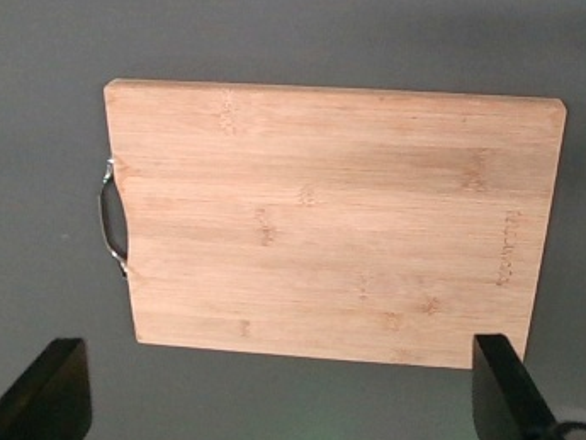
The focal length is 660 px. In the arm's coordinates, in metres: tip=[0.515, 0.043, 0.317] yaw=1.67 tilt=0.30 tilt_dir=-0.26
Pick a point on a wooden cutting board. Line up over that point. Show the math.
Wooden cutting board: pixel (309, 223)
Going straight down, the gripper lands at: (357, 51)
Offset right in the image ≈ -0.036 m
Offset up in the image ≈ -0.132 m
Image right, in the arm's axes = (cos(yaw), sin(yaw)) = (cos(1.67), sin(1.67)) = (-0.099, 0.995)
Image up, in the arm's axes = (-sin(yaw), cos(yaw)) = (-0.995, -0.099)
Move = offset right · image right + offset up · image up = -0.036 · (-0.099, 0.995) + (-0.132) · (-0.995, -0.099) = (0.135, -0.023) m
Goal = tip + move = (0.515, 0.043) + (0.135, -0.023) = (0.650, 0.020) m
Length of the move = √(0.135² + (-0.023)²) = 0.137 m
Already lined up (within 0.02 m)? 0.137 ≥ 0.02, so no
